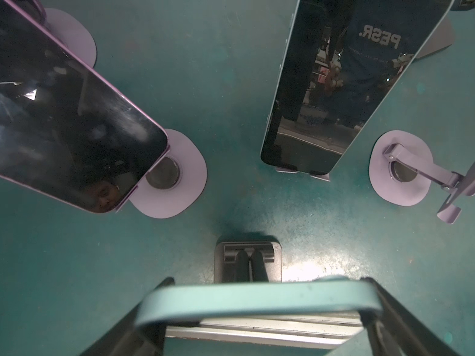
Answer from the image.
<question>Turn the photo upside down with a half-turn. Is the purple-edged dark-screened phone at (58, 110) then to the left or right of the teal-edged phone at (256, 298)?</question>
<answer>right</answer>
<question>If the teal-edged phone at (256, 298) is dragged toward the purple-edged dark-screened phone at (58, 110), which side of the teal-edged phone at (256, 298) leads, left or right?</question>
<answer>left</answer>
